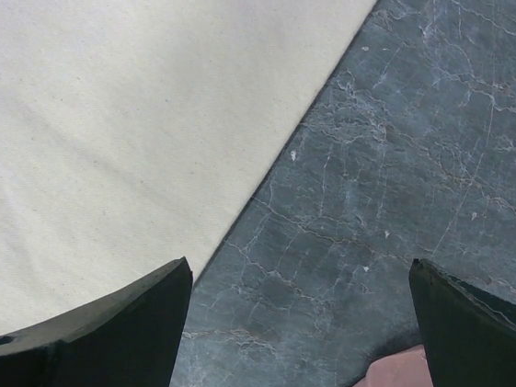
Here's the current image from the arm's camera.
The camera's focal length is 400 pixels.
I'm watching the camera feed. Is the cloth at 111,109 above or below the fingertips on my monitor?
In the 2D image, the cloth at 111,109 is above the fingertips.
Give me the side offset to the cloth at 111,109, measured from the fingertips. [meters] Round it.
0.10 meters left to line up with the cloth at 111,109.
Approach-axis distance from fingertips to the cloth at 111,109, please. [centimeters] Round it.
The cloth at 111,109 is 9 centimeters ahead.
